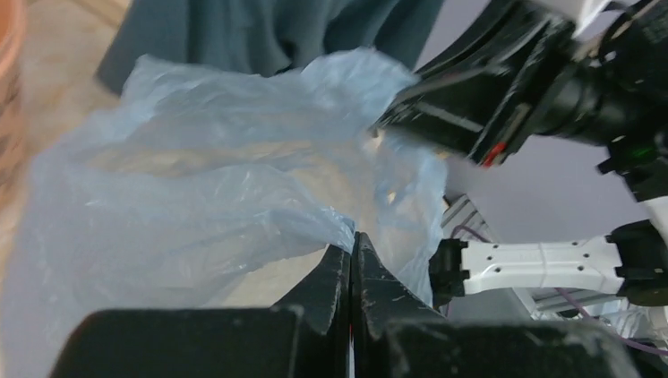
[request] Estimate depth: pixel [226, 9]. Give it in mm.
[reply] around 328 millimetres
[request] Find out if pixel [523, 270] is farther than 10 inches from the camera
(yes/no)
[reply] yes
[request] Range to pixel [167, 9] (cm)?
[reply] around 31.5 centimetres
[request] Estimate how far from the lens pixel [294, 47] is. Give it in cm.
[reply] around 54.2 centimetres
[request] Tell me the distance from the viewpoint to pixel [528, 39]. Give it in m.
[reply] around 0.210 metres
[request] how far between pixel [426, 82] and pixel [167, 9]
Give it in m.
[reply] around 0.221 metres
